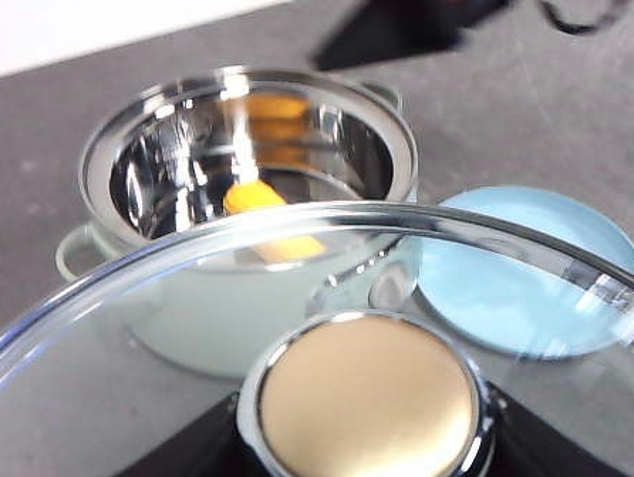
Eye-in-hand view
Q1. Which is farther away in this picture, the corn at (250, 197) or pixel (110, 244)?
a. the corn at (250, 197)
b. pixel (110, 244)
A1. a. the corn at (250, 197)

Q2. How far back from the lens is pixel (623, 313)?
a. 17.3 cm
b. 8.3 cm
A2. a. 17.3 cm

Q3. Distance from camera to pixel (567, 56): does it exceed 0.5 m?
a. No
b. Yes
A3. b. Yes

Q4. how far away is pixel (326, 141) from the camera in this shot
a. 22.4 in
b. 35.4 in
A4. a. 22.4 in

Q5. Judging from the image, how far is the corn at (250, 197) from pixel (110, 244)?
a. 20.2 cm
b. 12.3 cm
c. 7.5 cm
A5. b. 12.3 cm

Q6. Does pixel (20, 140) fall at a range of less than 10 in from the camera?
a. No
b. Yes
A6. a. No

